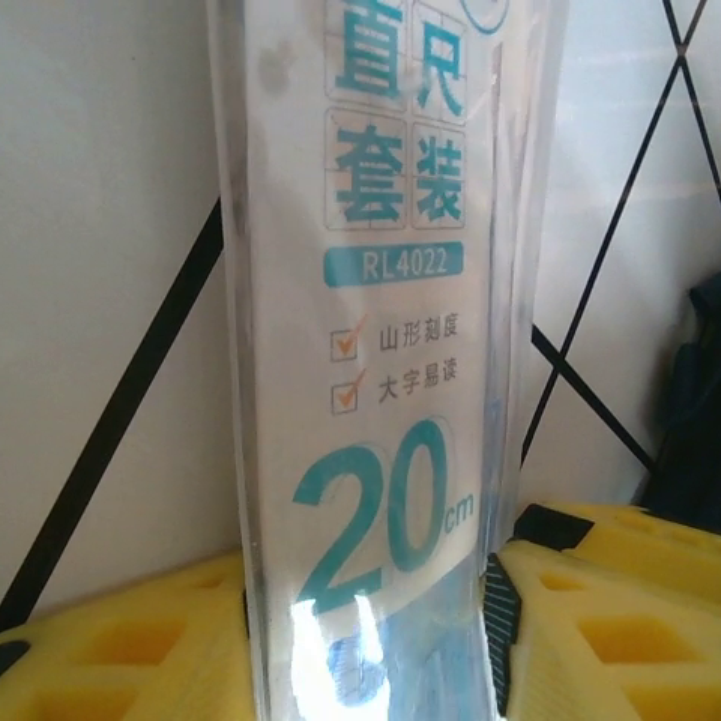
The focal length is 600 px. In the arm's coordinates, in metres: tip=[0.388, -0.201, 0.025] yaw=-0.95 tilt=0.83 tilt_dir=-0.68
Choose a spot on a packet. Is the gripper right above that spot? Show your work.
Packet: pixel (377, 376)
Going straight down, the gripper lands at: (383, 580)
Error right in the picture ≈ -0.001 m
Error up in the picture ≈ 0.034 m
Picture right, in the arm's axes = (cos(yaw), sin(yaw)) = (cos(-0.95), sin(-0.95)) = (0.582, -0.813)
Picture up, in the arm's axes = (-sin(yaw), cos(yaw)) = (0.813, 0.582)
Move = error right × picture right + error up × picture up = -0.001 × (0.582, -0.813) + 0.034 × (0.813, 0.582) = (0.027, 0.021) m
Target = tip + move = (0.388, -0.201) + (0.027, 0.021) = (0.415, -0.180) m
Distance to move = √(0.027² + 0.021²) = 0.034 m
Lined up (within 0.02 m)? 0.034 ≥ 0.02, so no
